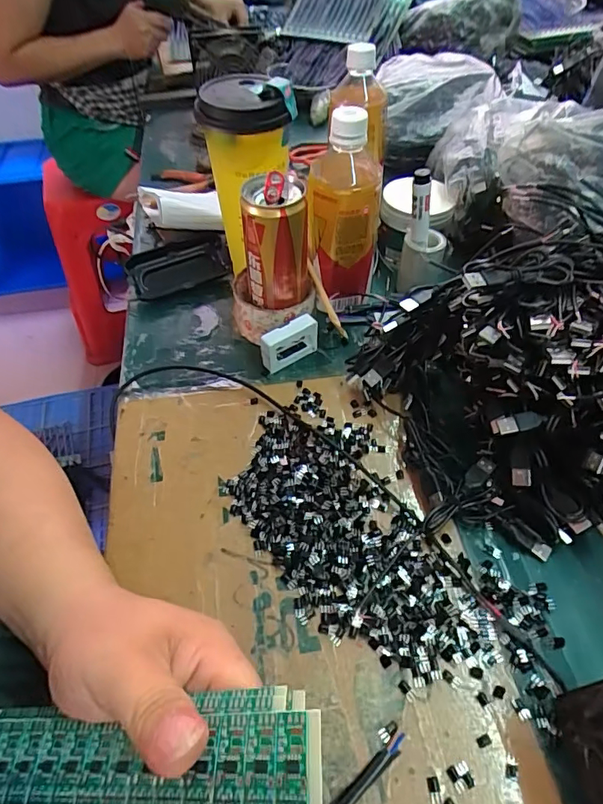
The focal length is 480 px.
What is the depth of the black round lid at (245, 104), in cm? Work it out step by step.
Endpoints: (194, 105), (296, 105)
Physical span ≈ 8.8 cm
Span in the image = 296 − 194 = 102 px
Distance from the camera = focal length × physical span / span in the image = 480 × 8.8 / 102 = 41.4 cm
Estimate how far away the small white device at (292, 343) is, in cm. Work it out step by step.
Endpoints: (261, 358), (317, 328)
Physical span ≈ 6.1 cm
Span in the image = √((317 − 261)² + (358 − 328)²) = 64 px
Distance from the camera = focal length × physical span / span in the image = 480 × 6.1 / 64 = 45.8 cm
